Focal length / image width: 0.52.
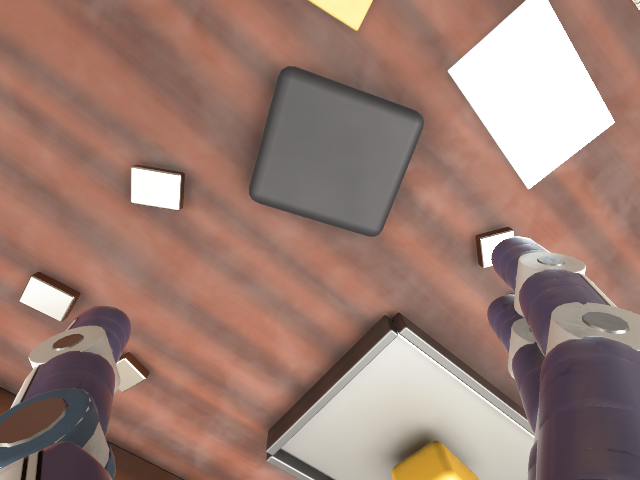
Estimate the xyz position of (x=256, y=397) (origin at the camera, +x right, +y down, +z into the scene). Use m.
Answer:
(-0.064, 0.159, 0.346)

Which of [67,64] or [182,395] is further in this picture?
[182,395]

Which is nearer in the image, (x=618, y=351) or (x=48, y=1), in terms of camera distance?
(x=618, y=351)

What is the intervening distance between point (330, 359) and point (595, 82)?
12.59 inches

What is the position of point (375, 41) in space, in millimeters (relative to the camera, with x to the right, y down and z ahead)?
(40, -143, 247)

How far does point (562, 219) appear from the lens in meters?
0.298

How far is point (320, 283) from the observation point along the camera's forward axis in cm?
30.8

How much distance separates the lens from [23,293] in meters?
0.288

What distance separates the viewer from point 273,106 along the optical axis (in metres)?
0.235

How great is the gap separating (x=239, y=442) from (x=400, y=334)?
0.216 metres

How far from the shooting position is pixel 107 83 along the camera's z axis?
0.815 feet

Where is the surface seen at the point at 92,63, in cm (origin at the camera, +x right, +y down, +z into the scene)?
(-16.2, -12.6, 24.4)

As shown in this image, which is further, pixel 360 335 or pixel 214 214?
pixel 360 335

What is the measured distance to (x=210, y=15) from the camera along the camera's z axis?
23.7 cm

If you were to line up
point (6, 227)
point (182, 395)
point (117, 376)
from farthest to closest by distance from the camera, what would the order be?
1. point (182, 395)
2. point (6, 227)
3. point (117, 376)

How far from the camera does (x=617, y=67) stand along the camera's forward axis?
0.851 ft

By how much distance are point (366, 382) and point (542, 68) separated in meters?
0.299

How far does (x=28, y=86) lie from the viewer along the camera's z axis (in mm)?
247

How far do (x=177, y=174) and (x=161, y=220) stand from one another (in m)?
0.046

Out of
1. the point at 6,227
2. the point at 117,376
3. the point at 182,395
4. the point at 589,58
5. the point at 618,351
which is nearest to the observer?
the point at 618,351

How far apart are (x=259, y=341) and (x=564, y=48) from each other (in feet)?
1.128

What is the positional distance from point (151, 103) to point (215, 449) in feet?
1.132

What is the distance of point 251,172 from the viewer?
27.3cm
